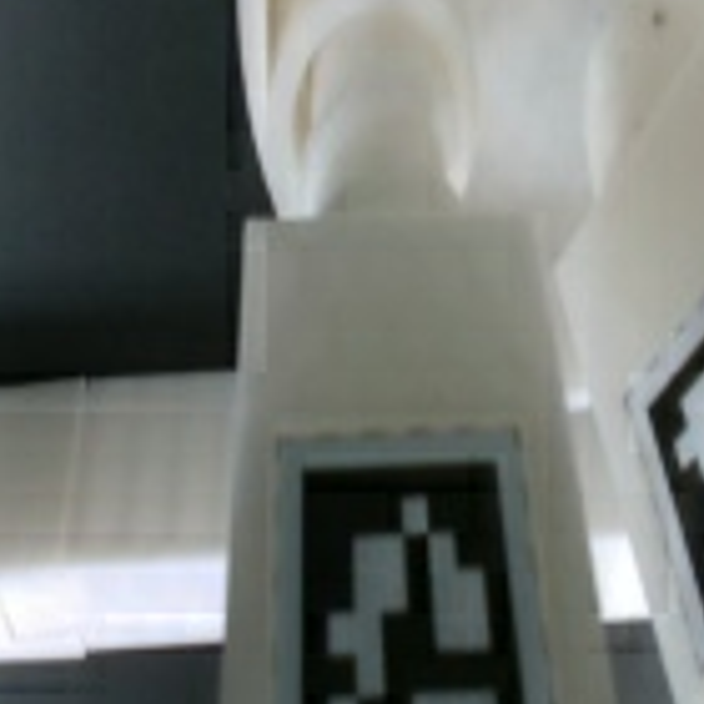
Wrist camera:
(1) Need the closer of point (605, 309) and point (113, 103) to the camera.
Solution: Pretty sure it's point (605, 309).
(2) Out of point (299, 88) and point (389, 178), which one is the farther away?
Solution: It's point (299, 88).
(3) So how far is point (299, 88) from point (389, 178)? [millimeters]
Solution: I get 27mm.
